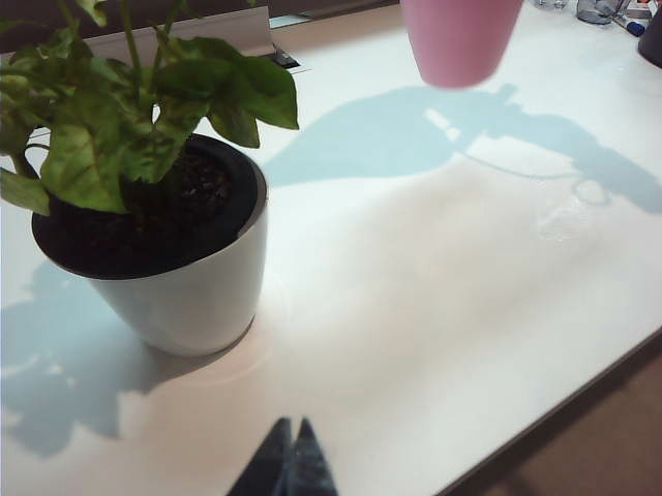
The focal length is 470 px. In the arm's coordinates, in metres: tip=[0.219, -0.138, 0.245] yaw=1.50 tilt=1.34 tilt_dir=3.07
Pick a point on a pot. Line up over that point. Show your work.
Pot: at (186, 289)
Spot straight below the gripper: below the picture
Error right in the picture ≈ -0.081 m
Error up in the picture ≈ 0.142 m
Picture right, in the arm's axes = (cos(yaw), sin(yaw)) = (cos(1.50), sin(1.50)) = (0.071, 0.997)
Picture up, in the arm's axes = (-sin(yaw), cos(yaw)) = (-0.997, 0.071)
Move = error right * picture right + error up * picture up = -0.081 * (0.071, 0.997) + 0.142 * (-0.997, 0.071) = (-0.147, -0.071) m
Target = tip + move = (0.219, -0.138) + (-0.147, -0.071) = (0.072, -0.209) m
Length of the move = sqrt((-0.147)^2 + (-0.071)^2) = 0.163 m
Lined up before the move (within 0.02 m)? 0.163 >= 0.02, so no
